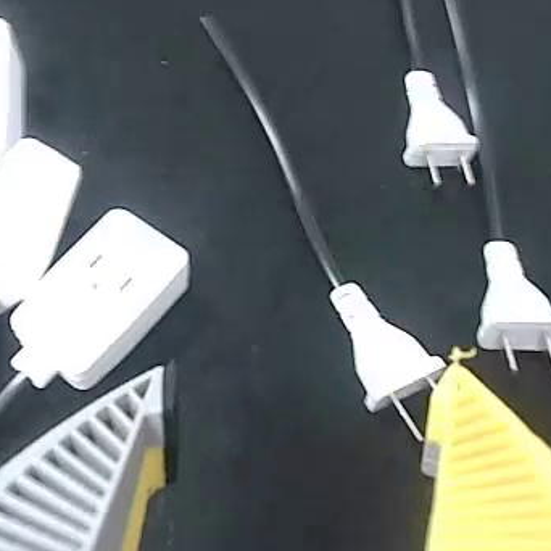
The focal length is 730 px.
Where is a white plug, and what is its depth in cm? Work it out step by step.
Location: (439, 139)
Endpoints: (408, 127), (466, 128)
Size in the image = sqrt((466 - 408)^2 + (128 - 127)^2) = 58 px
Real size: about 2.1 cm
Distance = focal length * real size / size in the image = 730 * 2.1 / 58 = 26.4 cm
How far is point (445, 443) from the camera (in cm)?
10.8
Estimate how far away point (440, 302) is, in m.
0.241
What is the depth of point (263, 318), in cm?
23.2
